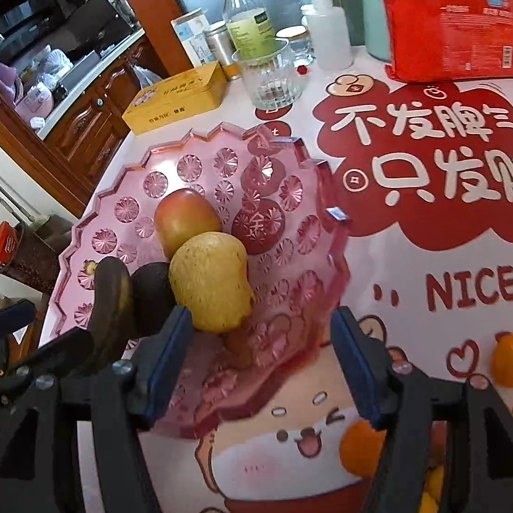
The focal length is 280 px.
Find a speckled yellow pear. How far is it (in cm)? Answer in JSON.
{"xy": [207, 273], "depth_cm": 18.1}
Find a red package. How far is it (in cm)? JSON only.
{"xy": [445, 33], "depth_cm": 24.2}
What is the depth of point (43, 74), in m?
0.875
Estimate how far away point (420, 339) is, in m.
0.176
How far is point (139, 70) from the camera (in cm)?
140.7
